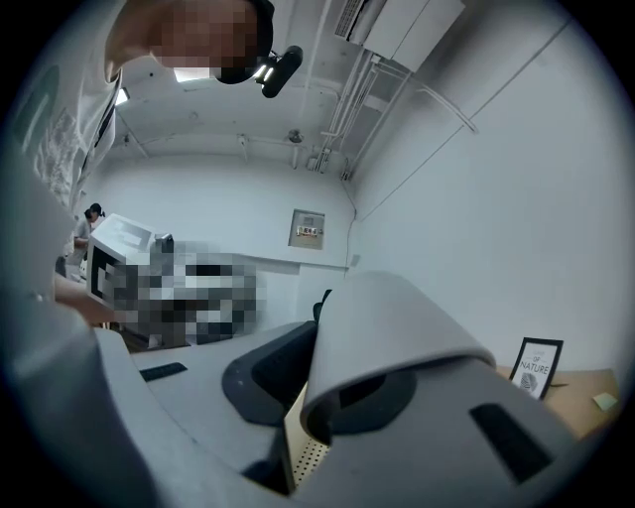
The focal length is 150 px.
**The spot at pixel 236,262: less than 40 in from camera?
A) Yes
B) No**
B)

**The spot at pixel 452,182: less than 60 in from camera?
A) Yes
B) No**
A)

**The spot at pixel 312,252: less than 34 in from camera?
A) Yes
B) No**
B)

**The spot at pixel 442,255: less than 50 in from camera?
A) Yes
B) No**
A)

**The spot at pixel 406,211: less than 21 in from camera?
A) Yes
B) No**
B)

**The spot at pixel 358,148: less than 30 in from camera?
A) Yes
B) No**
B)

